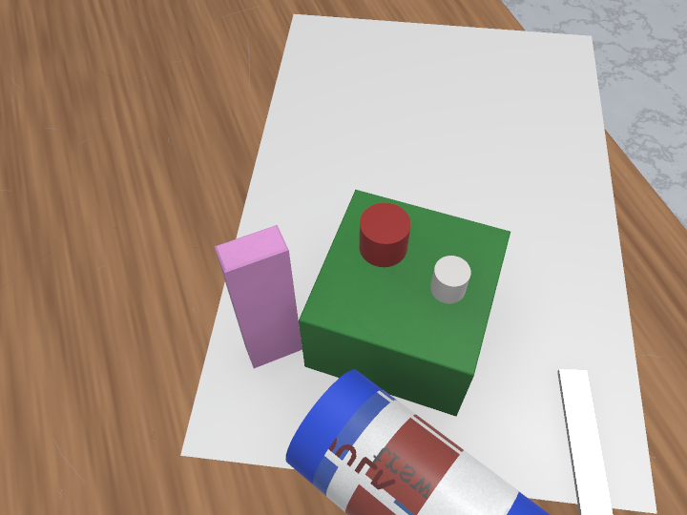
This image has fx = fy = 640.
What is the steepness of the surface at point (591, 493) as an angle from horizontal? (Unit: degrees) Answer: 0
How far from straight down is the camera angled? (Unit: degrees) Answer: 33
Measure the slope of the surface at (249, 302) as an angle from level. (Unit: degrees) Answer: 90
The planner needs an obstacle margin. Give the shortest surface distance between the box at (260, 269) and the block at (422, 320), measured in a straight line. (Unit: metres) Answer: 0.004
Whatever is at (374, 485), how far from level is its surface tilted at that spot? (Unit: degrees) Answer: 34
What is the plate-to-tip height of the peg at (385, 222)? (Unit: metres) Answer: 0.019
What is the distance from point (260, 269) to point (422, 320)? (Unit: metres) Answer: 0.075
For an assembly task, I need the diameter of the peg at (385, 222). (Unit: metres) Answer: 0.023
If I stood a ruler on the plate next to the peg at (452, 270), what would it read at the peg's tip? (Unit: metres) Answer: 0.015
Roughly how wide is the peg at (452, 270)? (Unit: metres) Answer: 0.016
